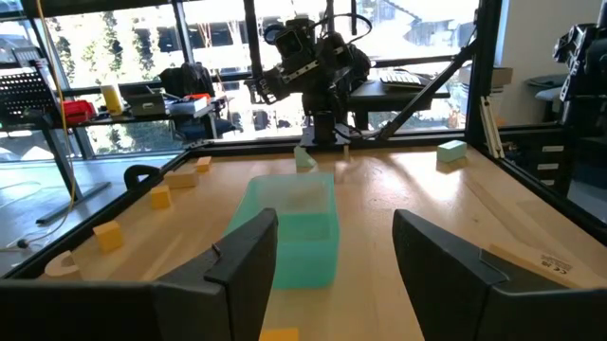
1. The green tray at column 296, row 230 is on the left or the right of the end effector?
Left
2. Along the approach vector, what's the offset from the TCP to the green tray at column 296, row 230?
Approx. 0.305 m
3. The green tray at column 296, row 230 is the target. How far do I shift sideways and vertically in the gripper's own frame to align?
Left: 0.026 m and down: 0.180 m
